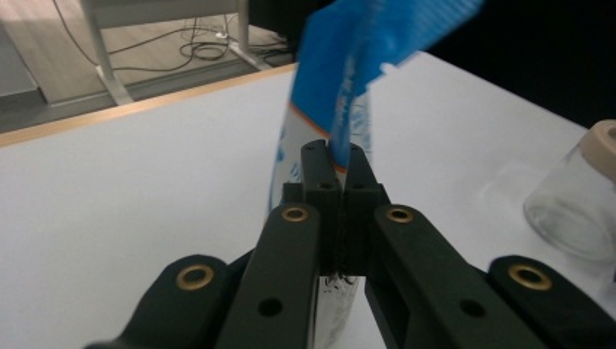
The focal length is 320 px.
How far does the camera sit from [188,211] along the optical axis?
249 mm

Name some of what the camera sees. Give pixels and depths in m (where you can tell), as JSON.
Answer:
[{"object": "blue-and-white pouch", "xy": [349, 87]}, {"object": "clear glass jar", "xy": [577, 199]}, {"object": "white table", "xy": [124, 189], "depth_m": 0.256}]

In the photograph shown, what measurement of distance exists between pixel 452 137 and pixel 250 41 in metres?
1.994

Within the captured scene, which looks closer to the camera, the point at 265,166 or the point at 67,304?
the point at 67,304

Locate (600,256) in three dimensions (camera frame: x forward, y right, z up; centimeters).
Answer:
(26.1, 24.4, -6.8)

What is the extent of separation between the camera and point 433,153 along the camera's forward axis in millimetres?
349

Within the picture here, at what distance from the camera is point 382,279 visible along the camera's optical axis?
0.076 meters

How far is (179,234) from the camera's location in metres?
0.233

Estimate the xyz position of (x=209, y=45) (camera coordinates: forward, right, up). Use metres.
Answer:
(1.973, -0.616, 0.811)

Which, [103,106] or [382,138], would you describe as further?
[103,106]

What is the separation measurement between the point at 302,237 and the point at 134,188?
237mm

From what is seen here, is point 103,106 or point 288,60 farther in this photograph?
point 288,60

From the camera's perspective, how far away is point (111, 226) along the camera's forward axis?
0.230 m

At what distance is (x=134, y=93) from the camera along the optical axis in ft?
4.888

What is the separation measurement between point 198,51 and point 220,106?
5.824ft

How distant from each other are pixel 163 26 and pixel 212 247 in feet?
7.584

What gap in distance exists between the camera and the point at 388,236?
0.227 feet

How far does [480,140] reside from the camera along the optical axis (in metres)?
0.381
